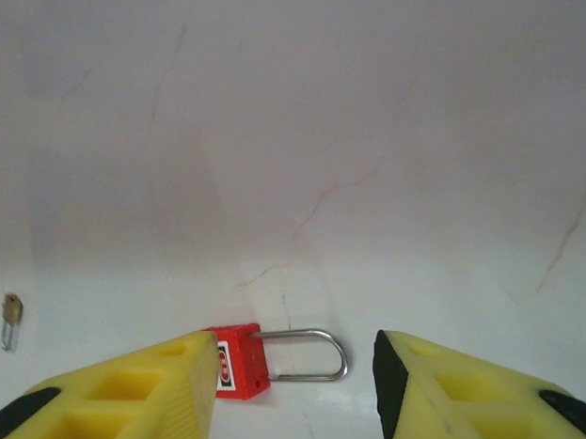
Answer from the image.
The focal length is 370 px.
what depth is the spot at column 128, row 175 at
30.1 cm
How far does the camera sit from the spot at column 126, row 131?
30.3 cm
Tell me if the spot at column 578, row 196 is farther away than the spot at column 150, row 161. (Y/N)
N
